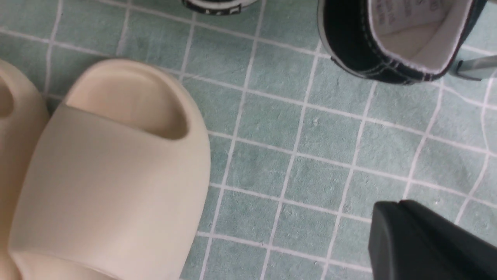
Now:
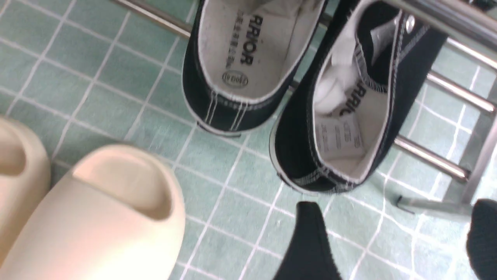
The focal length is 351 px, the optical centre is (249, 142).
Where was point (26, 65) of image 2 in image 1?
out of view
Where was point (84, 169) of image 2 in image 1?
[78, 97]
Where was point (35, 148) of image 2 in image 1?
[20, 84]
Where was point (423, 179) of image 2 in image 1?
[487, 35]
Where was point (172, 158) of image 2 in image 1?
[177, 67]
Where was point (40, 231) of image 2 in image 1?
[41, 171]
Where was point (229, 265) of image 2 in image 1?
[267, 177]
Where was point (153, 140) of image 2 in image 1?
[150, 50]
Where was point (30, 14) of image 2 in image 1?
out of view
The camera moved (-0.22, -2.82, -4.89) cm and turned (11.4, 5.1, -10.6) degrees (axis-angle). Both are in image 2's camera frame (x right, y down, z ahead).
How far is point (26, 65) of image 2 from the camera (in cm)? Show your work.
In image 1: out of view, so can't triangulate
Depth ≈ 30.0 cm
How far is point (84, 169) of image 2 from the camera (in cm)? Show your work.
In image 1: (78, 97)
Lens distortion: small
Without the rotation = (78, 97) rotated by (-11.4, -5.1, 10.6) degrees = (46, 132)
Shift in x = 46 − 84 = -38 px
Pixels from centre = 46 − 249 = -203 px
Depth = (focal length × move right − pixels from centre × move ahead) / shift = (351 × (-0.22) − (-203) × (-4.89)) / (-38) = (-77.22 − 992.67) / (-38) = -1069.89 / (-38) = 28.2 cm
